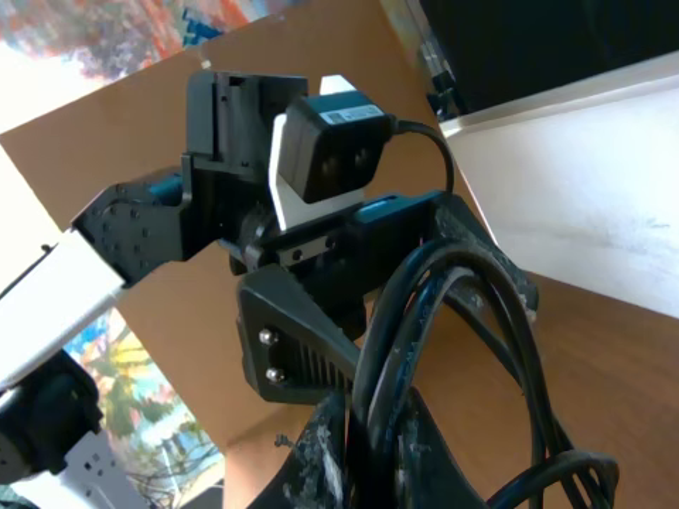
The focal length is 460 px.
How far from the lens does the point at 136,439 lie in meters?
2.61

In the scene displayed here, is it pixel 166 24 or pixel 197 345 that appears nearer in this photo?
pixel 197 345

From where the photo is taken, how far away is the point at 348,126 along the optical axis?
199 mm

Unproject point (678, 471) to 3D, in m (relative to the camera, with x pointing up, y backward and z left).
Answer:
(-0.242, -0.480, -0.376)

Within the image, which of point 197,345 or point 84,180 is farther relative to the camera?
point 197,345

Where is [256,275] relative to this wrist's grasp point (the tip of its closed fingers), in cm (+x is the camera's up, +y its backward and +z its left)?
(2.6, -10.6, 4.2)

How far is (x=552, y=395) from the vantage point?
67.9cm

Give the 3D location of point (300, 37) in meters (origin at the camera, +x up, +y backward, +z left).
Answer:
(0.466, -0.990, 0.082)

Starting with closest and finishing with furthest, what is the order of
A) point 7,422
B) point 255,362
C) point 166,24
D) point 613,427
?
point 255,362 < point 7,422 < point 613,427 < point 166,24

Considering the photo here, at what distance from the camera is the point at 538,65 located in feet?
2.60

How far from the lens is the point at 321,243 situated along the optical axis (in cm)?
24.3

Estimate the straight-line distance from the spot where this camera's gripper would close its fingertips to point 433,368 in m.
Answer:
0.86

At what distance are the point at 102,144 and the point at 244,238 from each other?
0.79 metres

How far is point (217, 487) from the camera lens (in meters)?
2.57

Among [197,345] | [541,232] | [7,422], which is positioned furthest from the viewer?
[197,345]

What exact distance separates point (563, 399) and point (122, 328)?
2392 millimetres

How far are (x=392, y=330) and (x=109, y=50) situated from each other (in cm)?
266.2

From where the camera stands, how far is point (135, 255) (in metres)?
0.31

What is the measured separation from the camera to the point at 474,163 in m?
1.01

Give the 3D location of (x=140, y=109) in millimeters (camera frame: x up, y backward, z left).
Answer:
(289, -942, 394)

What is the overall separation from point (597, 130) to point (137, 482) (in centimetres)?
289.7

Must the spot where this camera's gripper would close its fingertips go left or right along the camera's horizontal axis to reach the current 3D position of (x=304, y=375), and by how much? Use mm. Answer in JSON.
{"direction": "left", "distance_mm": 22}

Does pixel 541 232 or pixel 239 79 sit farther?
pixel 541 232

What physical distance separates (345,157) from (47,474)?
0.38m

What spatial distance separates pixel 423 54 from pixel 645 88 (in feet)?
2.04

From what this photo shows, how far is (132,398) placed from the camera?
2.58 meters

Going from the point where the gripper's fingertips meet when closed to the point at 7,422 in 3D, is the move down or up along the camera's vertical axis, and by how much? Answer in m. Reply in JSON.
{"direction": "down", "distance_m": 0.098}
